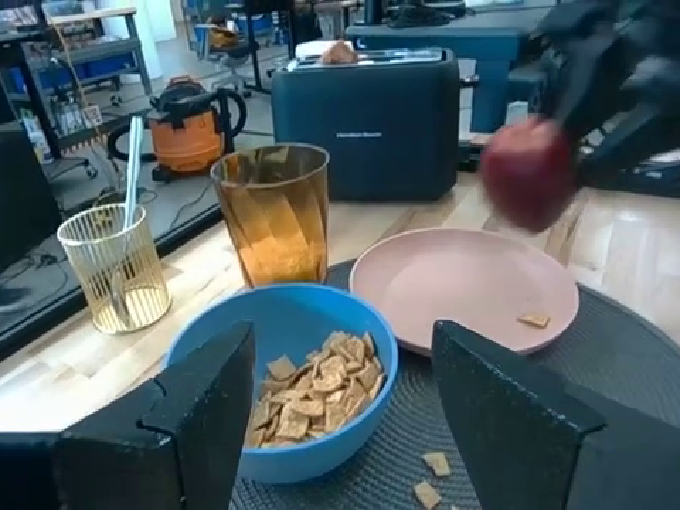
Let me know the depth of the surface at (95,169).
[A] 160cm
[B] 333cm
[B] 333cm
Give the depth of the surface at (486,488) relative to the camera.
[A] 8cm
[B] 6cm
[C] 4cm
[A] 8cm
Using depth, how far is the surface at (333,370) from the surface at (486,488)?
[A] 11cm
[B] 23cm
[C] 6cm
[D] 3cm
[B] 23cm
Tell me the distance from the camera to the surface at (333,370).
[A] 21cm
[B] 31cm
[B] 31cm
Give me the range from the camera to the surface at (403,417).
[A] 33cm
[B] 19cm
[A] 33cm
Of the two, the surface at (517,316) and the surface at (218,177), which one is farther back?
[A] the surface at (517,316)
[B] the surface at (218,177)
[A] the surface at (517,316)
i need the depth for the surface at (530,268)
[A] 24cm
[B] 12cm
[C] 6cm
[D] 46cm
[D] 46cm
